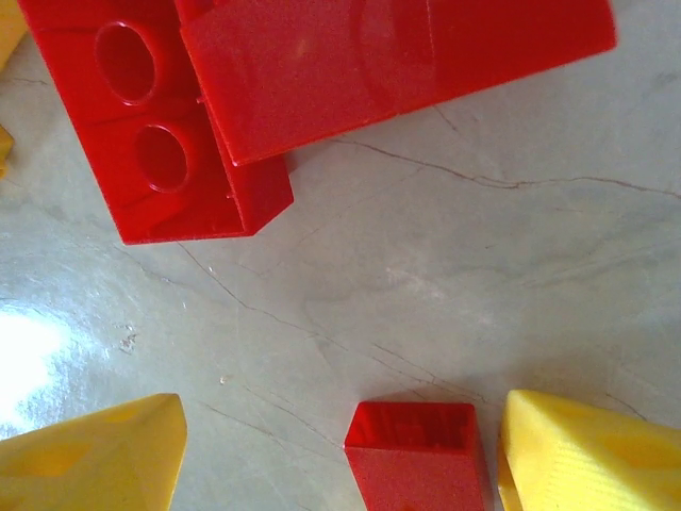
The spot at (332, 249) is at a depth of 98 millimeters.
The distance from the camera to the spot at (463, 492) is 99 millimeters.
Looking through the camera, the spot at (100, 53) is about 70 millimeters away.
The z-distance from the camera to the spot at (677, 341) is 82 millimeters.
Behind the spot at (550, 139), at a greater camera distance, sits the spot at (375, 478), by 35 millimeters.
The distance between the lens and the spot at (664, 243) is 75 millimeters.
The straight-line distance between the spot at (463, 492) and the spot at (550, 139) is 81 millimeters.
